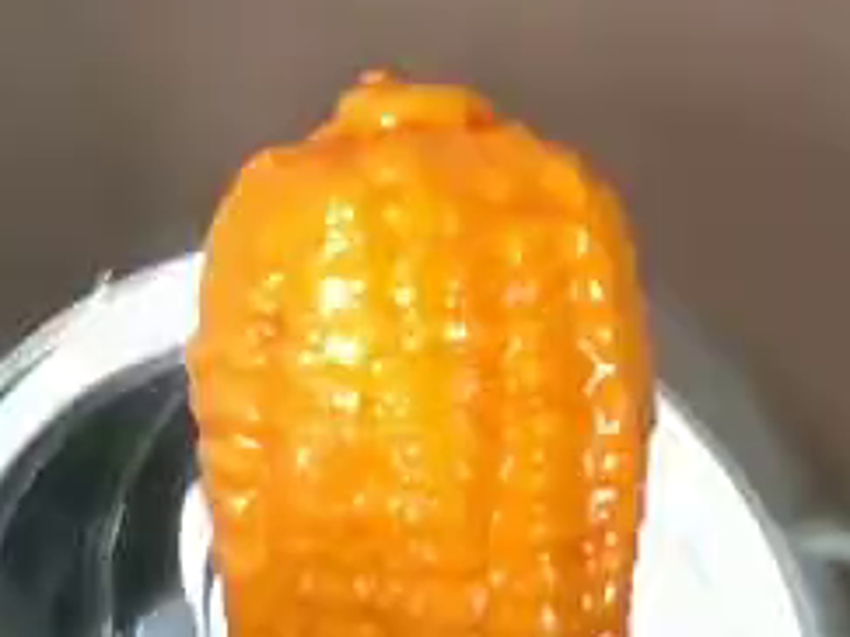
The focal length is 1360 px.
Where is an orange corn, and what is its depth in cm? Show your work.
Location: (425, 379)
Edges: (222, 568), (631, 568)
Apparent span = 631 − 222 = 409 px
True span ≈ 3.4 cm
Depth = focal length × true span ÷ apparent span = 1360 × 3.4 ÷ 409 = 11.3 cm
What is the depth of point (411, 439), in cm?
10.4
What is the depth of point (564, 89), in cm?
44.1
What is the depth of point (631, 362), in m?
0.115
